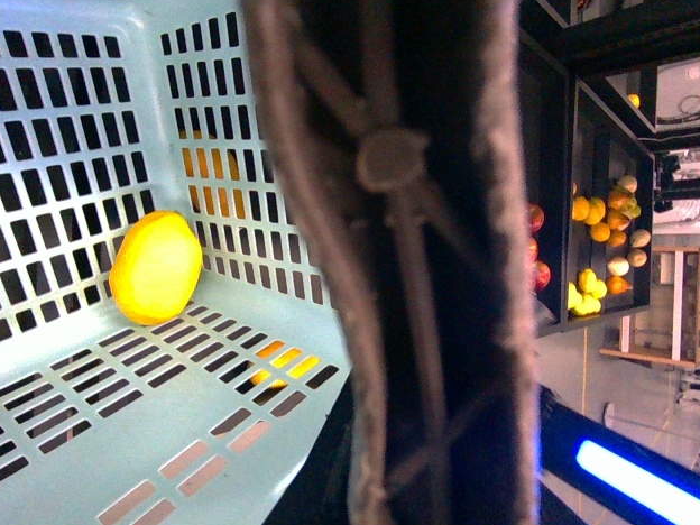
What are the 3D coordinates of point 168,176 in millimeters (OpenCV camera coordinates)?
(-130, -61, 321)

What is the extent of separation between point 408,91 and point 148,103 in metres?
0.284

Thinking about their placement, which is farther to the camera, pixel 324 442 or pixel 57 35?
pixel 57 35

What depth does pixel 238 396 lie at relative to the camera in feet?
0.809

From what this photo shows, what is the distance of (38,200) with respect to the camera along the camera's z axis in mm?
267

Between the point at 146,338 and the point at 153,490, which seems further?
the point at 146,338

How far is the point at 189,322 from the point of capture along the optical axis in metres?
0.318

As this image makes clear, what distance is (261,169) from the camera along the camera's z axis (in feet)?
0.938

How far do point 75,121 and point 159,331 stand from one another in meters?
0.144

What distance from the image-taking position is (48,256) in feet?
0.900

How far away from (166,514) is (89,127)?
23.1cm

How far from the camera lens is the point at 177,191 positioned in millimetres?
326

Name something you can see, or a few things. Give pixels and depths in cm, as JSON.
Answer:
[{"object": "lemon", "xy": [155, 267], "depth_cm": 29.8}]

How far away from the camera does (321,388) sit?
25.0 cm

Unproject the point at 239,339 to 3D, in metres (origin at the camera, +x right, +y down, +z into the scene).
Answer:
(-0.074, 0.052, 0.299)

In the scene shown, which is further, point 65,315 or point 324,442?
point 65,315

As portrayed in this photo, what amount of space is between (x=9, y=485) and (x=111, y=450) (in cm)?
4.3

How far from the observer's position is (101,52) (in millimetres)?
278
